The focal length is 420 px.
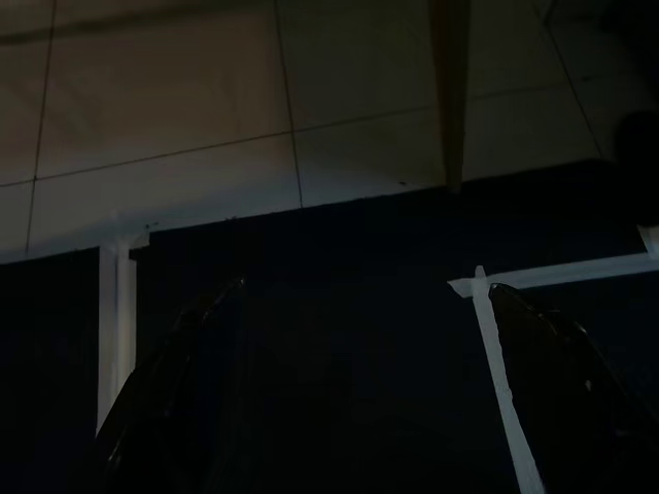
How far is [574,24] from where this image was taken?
584 millimetres

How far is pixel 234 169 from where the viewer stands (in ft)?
1.792

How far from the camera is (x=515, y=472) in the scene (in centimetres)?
40.4

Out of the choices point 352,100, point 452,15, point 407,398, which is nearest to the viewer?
point 452,15

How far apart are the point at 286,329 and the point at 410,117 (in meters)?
0.317

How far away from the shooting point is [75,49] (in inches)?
25.22

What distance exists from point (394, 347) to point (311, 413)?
111mm

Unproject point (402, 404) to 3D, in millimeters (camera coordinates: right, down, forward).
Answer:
(70, 162, 430)

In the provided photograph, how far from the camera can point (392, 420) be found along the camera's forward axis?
42.5 cm

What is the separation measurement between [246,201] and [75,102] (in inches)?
12.58

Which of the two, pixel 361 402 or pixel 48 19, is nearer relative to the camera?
pixel 361 402

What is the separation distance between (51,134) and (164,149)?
0.577ft

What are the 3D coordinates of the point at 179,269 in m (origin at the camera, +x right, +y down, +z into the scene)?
(-0.184, 0.026, 0.499)

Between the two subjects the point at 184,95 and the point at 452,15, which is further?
the point at 184,95

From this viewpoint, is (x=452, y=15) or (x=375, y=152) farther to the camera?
(x=375, y=152)

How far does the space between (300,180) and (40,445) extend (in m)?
0.408

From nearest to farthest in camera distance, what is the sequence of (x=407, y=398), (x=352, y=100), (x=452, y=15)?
(x=452, y=15) → (x=407, y=398) → (x=352, y=100)

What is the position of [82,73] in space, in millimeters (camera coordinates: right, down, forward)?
(-378, -262, 624)

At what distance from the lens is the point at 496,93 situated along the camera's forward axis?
0.554 m

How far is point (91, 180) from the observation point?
1.828 ft

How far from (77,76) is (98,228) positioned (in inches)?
10.45

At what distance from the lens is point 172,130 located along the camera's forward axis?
576mm

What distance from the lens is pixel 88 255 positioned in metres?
0.515
